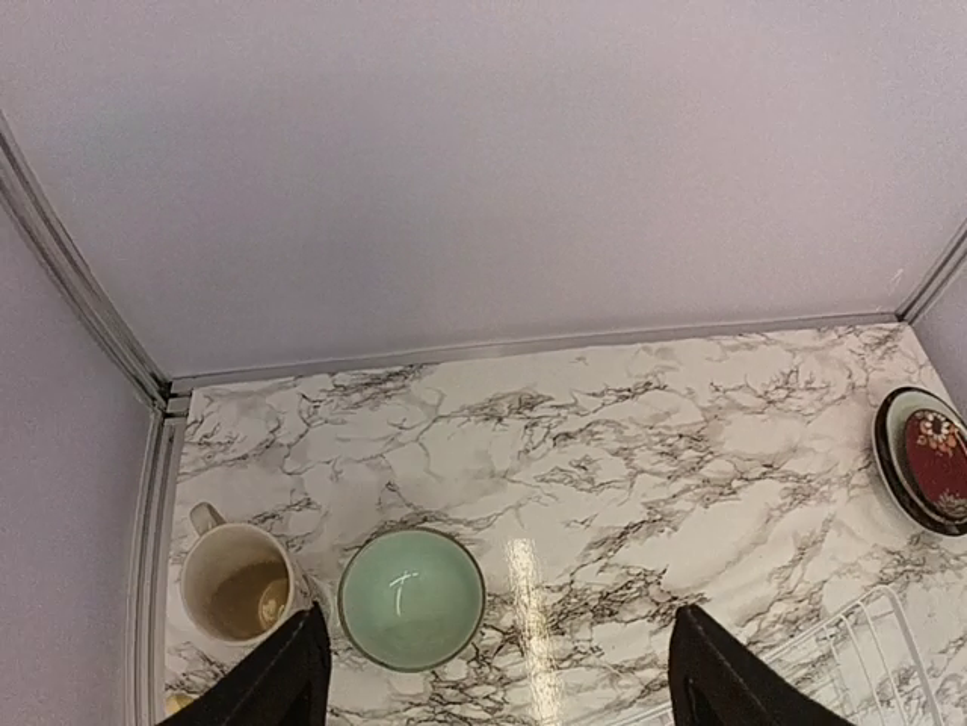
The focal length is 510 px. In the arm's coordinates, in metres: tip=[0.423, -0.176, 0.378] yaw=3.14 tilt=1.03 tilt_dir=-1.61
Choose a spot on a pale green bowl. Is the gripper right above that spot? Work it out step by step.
Pale green bowl: pixel (411, 598)
Spot straight below the gripper: (481, 669)
Error right in the image ≈ -0.063 m
Error up in the image ≈ 0.065 m
Image right, in the arm's axes = (cos(yaw), sin(yaw)) = (cos(3.14), sin(3.14)) = (-1.000, 0.002)
Image up, in the arm's axes = (-sin(yaw), cos(yaw)) = (-0.002, -1.000)
Move = error right · image right + error up · image up = -0.063 · (-1.000, 0.002) + 0.065 · (-0.002, -1.000) = (0.063, -0.065) m
Goal = tip + move = (0.423, -0.176) + (0.063, -0.065) = (0.486, -0.241) m
Length of the move = √(0.063² + (-0.065)²) = 0.091 m
Lined up (within 0.02 m)? 0.091 ≥ 0.02, so no
